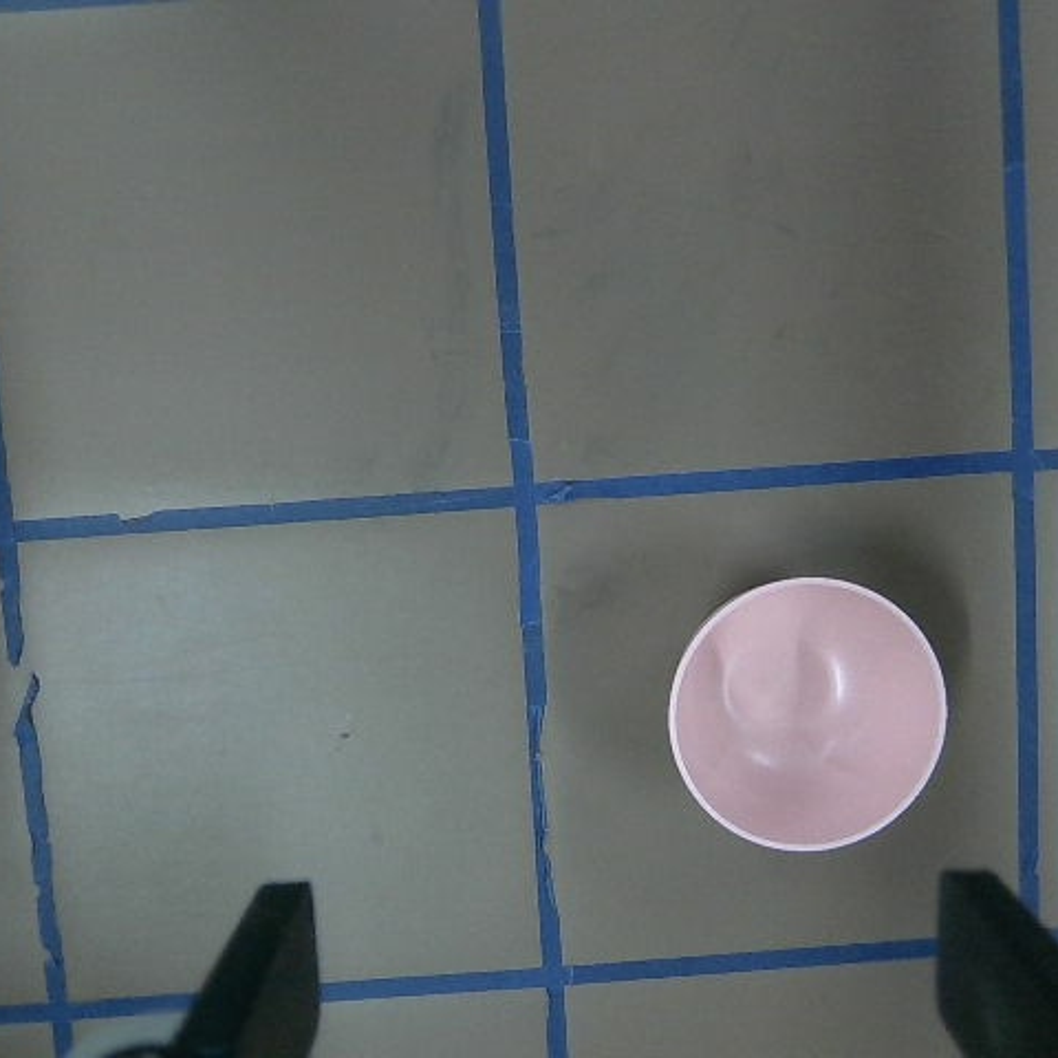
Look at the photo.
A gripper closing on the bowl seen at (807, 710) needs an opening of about 117mm.
